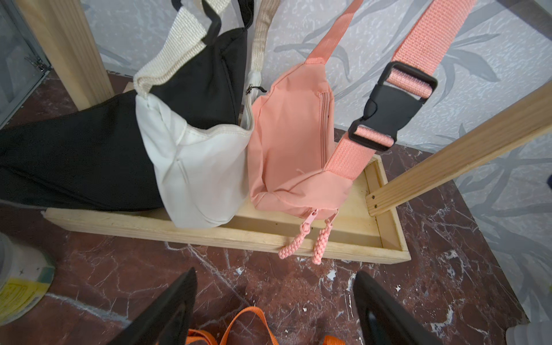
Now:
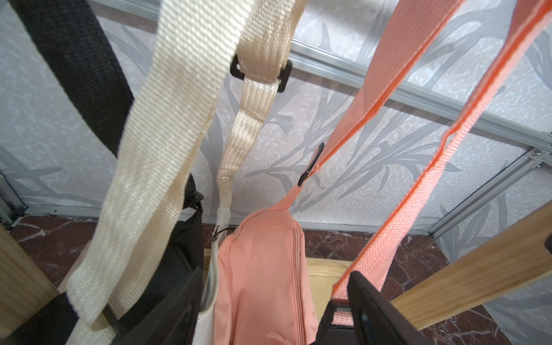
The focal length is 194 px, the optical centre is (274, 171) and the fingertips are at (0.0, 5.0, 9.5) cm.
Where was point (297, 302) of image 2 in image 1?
[321, 153]
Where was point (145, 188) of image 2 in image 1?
out of view
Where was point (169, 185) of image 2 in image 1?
out of view
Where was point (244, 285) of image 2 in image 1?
[272, 144]
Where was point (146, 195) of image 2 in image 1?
out of view
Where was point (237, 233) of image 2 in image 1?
[268, 94]
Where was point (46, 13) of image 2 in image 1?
out of view
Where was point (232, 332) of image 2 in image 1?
[263, 170]
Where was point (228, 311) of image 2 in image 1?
[260, 155]
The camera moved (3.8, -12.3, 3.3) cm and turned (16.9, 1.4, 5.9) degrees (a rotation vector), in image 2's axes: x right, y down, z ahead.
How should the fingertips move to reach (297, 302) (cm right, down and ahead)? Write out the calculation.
Match in image 1: (321, 153)
Lens distortion: small, but non-square pixels can throw off triangulation
Estimated depth ≈ 28.9 cm
Right of the camera ≈ 3.4 cm
Down from the camera ≈ 18.4 cm
Offset = (right, down, depth) − fingertips = (3.4, 18.4, 28.9) − (0.0, 5.0, 9.5) = (3.4, 13.4, 19.4) cm
Between the fingers? no
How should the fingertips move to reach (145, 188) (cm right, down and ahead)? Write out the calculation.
Match in image 1: out of view, so can't triangulate
Estimated depth ≈ 7.6 cm
Right of the camera = (x − centre x) × depth ÷ focal length = (145 − 274) × 7.6 ÷ 194 = -5.1 cm
Down from the camera = (y − centre y) × depth ÷ focal length = (188 − 171) × 7.6 ÷ 194 = 0.7 cm
Offset = (right, down, depth) − fingertips = (-5.1, 0.7, 7.6) − (0.0, 5.0, 9.5) = (-5.1, -4.3, -1.9) cm
Between the fingers? no
